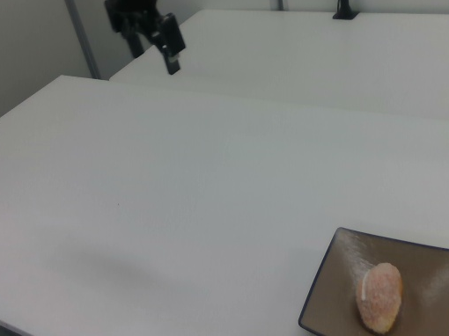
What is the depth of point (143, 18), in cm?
78.4
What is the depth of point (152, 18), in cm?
78.0
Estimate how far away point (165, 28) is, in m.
0.766
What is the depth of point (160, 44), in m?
0.799
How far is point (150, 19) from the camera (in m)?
0.778
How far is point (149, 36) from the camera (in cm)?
79.5
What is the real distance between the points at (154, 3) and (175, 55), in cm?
8.5
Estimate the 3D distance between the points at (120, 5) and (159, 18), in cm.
5.8
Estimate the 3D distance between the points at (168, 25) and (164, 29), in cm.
0.9
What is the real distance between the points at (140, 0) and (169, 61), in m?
0.106
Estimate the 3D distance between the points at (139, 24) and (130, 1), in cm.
4.5
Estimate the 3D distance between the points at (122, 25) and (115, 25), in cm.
3.4
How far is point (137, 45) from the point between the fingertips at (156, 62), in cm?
4.7
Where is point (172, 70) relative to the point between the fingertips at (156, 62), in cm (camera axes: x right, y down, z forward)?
3.0, 1.7, -3.7
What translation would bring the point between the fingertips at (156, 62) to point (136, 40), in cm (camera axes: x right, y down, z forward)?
-3.3, -3.9, 1.0
